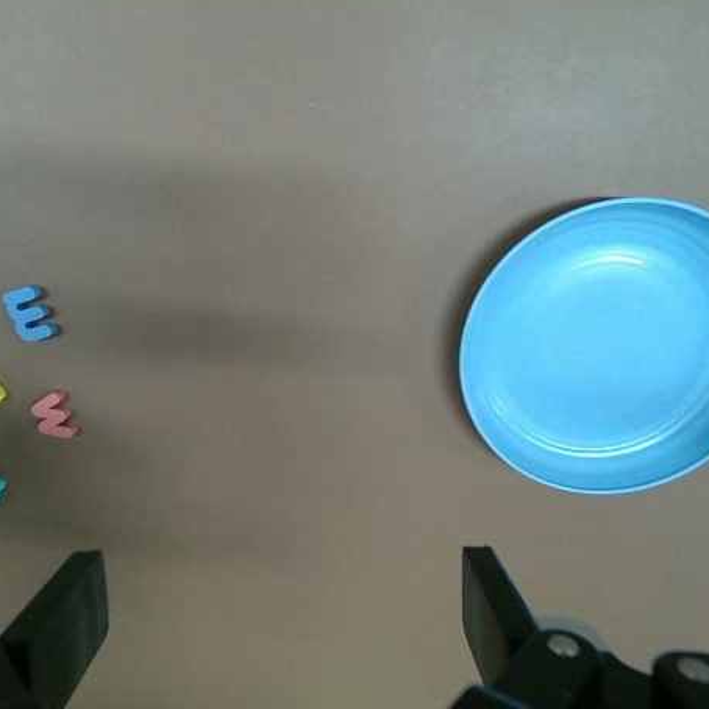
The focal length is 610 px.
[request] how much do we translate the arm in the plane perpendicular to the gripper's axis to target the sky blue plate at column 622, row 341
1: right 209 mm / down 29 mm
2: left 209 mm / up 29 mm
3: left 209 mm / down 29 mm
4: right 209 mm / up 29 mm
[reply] 4
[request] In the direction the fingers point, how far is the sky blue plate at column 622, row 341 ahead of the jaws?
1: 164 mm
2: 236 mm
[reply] 2
